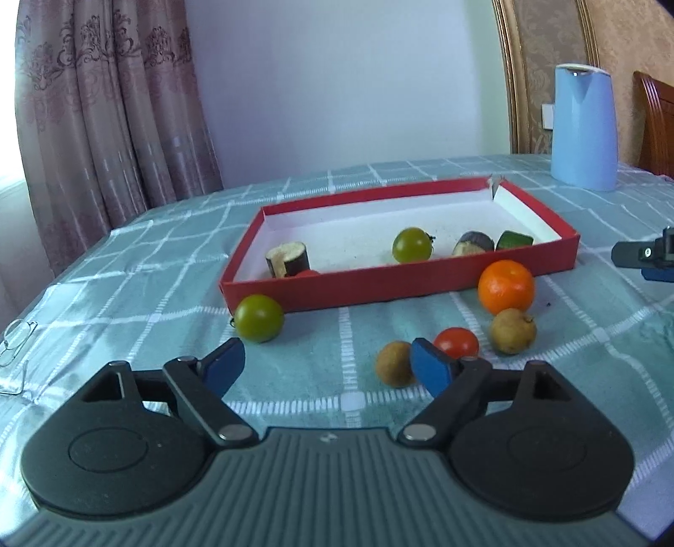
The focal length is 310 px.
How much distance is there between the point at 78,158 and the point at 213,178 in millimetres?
694

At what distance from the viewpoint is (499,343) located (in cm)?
16.6

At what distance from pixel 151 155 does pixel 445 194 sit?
3.195ft

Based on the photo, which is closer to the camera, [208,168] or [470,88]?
[470,88]

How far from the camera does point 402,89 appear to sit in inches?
39.26

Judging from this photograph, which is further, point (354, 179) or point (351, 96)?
point (351, 96)

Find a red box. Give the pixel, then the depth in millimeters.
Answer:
(379, 288), 232 millimeters

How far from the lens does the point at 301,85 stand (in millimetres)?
1071

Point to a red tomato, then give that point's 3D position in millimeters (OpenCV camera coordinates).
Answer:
(456,342), at (72, 43, 165)

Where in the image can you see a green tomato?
[412,245]

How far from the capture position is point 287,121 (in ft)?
3.790

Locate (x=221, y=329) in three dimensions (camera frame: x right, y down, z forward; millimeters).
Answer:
(-86, 50, 238)

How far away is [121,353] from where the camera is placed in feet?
0.725

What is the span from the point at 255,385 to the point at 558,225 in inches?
11.96

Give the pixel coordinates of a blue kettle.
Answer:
[584, 126]

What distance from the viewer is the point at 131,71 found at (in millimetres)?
748

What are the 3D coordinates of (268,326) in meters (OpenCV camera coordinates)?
(-0.041, 0.040, 0.209)

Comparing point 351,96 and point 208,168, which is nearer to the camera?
point 351,96

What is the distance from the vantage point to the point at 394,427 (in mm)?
144

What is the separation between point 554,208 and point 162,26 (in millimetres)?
1437

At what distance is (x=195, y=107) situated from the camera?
3.806 feet
